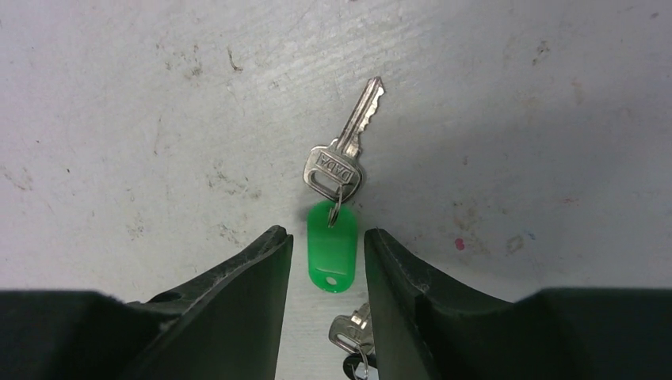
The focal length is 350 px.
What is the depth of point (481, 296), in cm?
7.6
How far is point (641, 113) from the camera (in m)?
0.107
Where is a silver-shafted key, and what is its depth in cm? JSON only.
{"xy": [332, 160], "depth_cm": 14.4}
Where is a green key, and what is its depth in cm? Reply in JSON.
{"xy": [332, 241], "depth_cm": 15.2}
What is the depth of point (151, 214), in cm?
18.8
